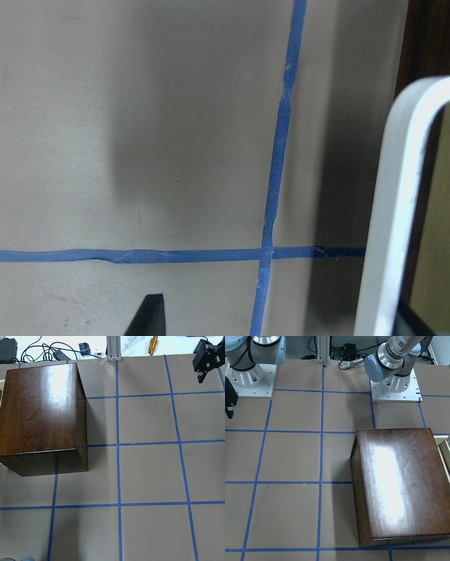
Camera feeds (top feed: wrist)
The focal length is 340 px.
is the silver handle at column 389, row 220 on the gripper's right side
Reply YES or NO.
YES.
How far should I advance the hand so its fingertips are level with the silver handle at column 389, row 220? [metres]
0.005 m.
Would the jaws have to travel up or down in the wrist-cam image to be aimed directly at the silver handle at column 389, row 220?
Up.
